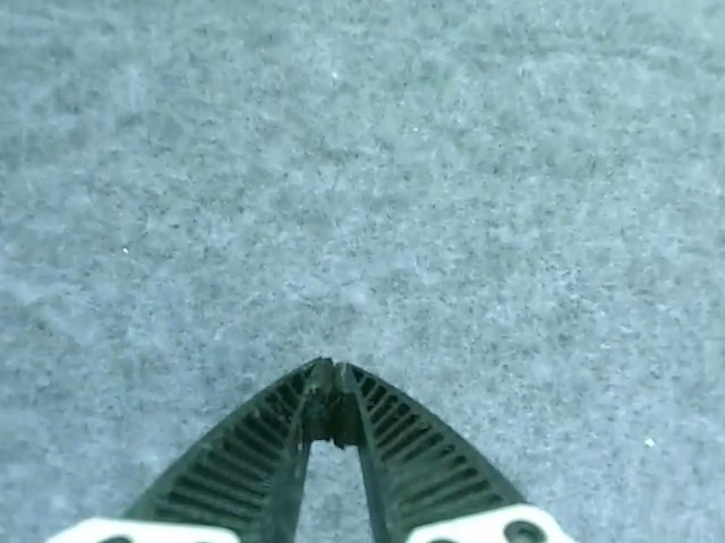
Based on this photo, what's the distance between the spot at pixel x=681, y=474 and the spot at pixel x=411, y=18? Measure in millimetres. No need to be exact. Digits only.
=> 159
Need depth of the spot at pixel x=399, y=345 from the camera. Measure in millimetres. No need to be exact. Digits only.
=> 144
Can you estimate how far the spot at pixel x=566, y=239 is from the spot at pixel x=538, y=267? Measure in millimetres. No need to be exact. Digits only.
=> 13
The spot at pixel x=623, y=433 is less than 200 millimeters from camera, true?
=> Yep.
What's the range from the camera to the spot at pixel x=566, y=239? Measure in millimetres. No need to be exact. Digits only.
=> 155
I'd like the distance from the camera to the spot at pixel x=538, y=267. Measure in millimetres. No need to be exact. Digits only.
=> 153
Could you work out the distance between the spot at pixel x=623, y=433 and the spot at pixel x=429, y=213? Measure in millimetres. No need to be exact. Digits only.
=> 84
